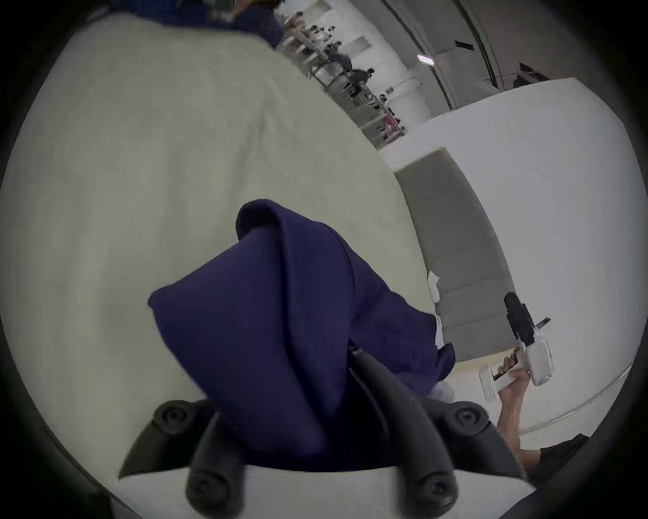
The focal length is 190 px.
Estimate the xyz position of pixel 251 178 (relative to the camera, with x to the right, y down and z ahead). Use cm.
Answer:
(-8.6, -9.6, 20.2)

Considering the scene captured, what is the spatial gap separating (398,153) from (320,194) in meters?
1.352

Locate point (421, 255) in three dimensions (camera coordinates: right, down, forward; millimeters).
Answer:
(455, -23, 831)

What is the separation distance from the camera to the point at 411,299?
1.697ft

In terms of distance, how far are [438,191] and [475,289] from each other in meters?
0.537

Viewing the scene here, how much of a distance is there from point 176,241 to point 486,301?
3.043 feet

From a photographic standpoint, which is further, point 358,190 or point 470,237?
point 470,237

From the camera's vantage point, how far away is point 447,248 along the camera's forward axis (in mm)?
774

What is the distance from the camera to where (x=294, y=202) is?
24.8 cm

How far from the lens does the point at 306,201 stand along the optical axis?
271 millimetres

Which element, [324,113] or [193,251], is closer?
[193,251]

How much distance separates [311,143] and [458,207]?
802 millimetres

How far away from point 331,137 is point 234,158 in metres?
0.361

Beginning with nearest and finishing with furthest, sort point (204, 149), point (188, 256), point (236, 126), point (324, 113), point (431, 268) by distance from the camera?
point (188, 256) → point (204, 149) → point (236, 126) → point (324, 113) → point (431, 268)

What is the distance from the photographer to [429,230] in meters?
0.858

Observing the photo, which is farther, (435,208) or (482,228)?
(435,208)

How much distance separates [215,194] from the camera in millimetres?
163

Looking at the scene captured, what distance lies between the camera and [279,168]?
24.8 cm

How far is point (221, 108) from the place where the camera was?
0.187 m

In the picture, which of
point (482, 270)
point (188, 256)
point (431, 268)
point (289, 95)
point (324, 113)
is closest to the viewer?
point (188, 256)

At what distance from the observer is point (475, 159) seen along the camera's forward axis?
2.705 ft

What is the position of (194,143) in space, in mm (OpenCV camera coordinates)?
(-140, -126, 151)

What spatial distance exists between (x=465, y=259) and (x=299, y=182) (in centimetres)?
79.3
